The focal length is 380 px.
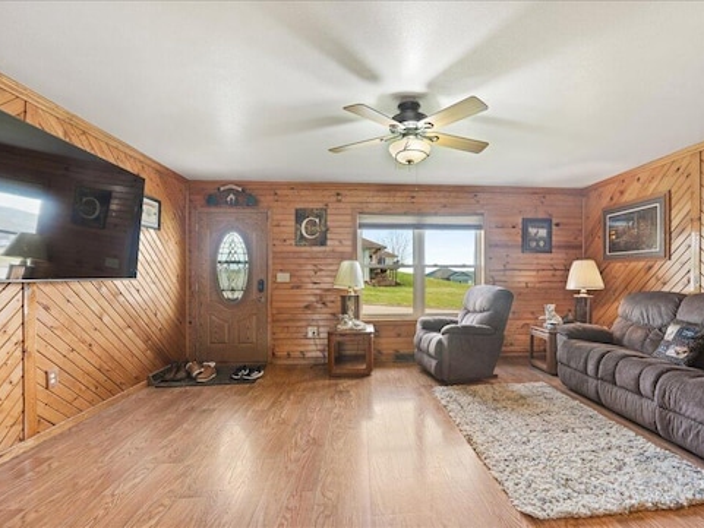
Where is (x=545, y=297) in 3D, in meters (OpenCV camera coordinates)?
(2.79, 0.48, 5.19)

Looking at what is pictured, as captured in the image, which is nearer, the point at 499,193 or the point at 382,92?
the point at 382,92

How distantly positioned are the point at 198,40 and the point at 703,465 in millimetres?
3839

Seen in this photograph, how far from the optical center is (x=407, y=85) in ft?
7.82

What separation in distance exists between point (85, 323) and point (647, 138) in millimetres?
5178

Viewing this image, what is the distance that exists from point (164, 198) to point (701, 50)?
16.0ft

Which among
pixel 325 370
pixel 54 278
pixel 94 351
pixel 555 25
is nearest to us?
pixel 555 25

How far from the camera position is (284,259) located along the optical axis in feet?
17.0

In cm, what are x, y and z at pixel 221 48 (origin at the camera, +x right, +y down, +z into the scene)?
(-69, -116, 210)

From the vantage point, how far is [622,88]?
2.35 meters

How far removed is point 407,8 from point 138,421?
11.4 feet

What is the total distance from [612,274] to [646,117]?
2.44 meters

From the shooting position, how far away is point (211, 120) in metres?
3.11

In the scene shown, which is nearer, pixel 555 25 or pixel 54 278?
pixel 555 25

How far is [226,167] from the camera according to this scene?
4497mm

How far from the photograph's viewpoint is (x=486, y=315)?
411 cm

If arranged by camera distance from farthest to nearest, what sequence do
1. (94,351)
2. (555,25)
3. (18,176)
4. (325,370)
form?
(325,370)
(94,351)
(18,176)
(555,25)

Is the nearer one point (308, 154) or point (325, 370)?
point (308, 154)

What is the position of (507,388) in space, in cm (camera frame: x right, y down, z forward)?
(159, 127, 372)

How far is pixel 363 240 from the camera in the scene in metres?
5.31

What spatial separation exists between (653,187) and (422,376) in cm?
334

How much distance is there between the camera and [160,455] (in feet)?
8.55

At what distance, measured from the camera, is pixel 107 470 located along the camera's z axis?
8.00 feet
